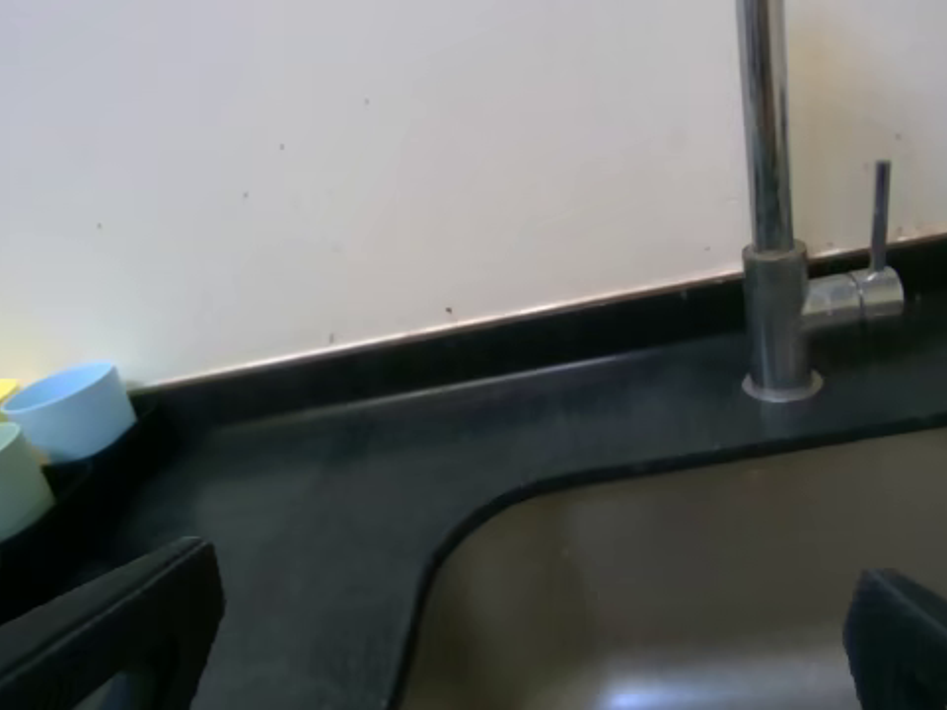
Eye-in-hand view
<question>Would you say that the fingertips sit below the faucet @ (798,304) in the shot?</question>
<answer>yes</answer>
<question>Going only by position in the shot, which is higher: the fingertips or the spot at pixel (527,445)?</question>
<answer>the spot at pixel (527,445)</answer>
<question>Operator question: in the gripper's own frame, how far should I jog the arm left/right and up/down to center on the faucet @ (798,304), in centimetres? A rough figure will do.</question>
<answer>right 15 centimetres / down 7 centimetres</answer>
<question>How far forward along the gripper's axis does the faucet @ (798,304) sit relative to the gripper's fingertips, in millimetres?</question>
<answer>278 millimetres</answer>
